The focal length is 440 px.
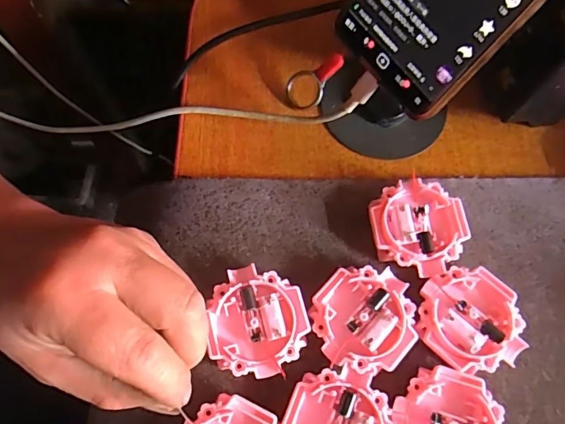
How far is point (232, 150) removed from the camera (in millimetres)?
282

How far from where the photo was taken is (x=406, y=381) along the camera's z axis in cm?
22.1

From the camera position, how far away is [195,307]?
7.26 inches

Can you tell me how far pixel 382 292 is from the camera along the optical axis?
0.23 meters

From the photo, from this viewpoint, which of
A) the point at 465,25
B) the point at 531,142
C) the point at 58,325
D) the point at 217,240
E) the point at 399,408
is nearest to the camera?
the point at 58,325

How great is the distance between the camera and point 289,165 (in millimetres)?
277

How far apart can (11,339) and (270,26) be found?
0.771 ft

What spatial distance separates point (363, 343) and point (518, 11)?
0.539 ft

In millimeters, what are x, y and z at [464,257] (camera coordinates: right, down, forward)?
(104, 26, 254)

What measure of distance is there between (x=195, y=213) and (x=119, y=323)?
0.10 meters

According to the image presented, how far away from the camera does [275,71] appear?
0.30 metres

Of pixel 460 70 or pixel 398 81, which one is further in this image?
pixel 398 81

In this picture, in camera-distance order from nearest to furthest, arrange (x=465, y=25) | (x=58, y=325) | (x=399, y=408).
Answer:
(x=58, y=325), (x=465, y=25), (x=399, y=408)

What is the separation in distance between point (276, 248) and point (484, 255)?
0.12 metres

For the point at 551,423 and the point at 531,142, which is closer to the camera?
the point at 551,423

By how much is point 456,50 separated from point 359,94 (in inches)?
2.34

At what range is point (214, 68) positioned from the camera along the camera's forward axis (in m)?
0.30

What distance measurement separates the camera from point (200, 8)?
322mm

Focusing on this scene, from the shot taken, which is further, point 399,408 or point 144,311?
point 399,408

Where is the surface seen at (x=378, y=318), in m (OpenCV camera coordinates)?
(0.049, 0.055, 0.227)

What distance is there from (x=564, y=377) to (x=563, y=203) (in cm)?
10.1

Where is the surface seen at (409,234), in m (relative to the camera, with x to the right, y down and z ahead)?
(0.070, 0.013, 0.243)

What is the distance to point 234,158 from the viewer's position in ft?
0.92
